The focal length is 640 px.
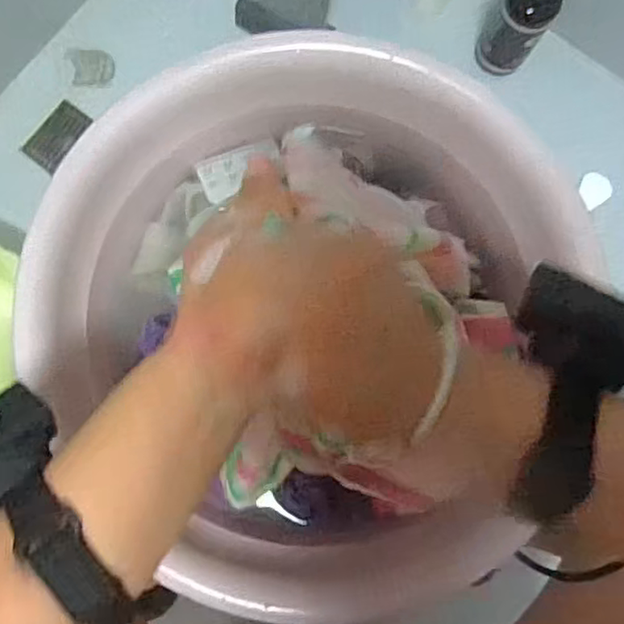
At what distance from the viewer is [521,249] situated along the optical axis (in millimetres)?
500

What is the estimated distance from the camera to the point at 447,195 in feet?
1.738

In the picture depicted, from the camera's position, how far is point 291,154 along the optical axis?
0.444 meters

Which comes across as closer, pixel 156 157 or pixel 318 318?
pixel 318 318

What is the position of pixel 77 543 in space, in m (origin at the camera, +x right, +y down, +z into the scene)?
(-0.101, 0.099, 0.274)

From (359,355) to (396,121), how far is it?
0.278 meters

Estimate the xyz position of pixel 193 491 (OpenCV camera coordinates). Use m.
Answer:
(-0.057, 0.086, 0.310)

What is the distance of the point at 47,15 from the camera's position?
0.853 meters

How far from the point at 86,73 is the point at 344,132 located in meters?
0.529

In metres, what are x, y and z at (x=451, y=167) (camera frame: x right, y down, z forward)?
(0.111, -0.116, 0.511)

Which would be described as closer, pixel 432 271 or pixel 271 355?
pixel 271 355

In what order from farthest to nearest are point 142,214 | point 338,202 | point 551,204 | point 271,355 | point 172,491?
point 142,214 → point 551,204 → point 338,202 → point 172,491 → point 271,355

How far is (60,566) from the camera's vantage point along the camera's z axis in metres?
0.270

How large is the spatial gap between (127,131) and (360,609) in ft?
1.231

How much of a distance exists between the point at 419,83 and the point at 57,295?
31.0cm

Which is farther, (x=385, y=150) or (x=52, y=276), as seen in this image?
(x=385, y=150)

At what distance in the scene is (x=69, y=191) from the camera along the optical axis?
0.449 meters

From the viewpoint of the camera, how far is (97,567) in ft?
0.909

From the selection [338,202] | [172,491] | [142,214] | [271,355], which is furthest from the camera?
[142,214]

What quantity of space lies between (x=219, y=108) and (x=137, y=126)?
0.068m

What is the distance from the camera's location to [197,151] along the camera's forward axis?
1.682 feet

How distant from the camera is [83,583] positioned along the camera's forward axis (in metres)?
0.274

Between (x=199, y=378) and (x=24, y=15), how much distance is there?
30.13 inches
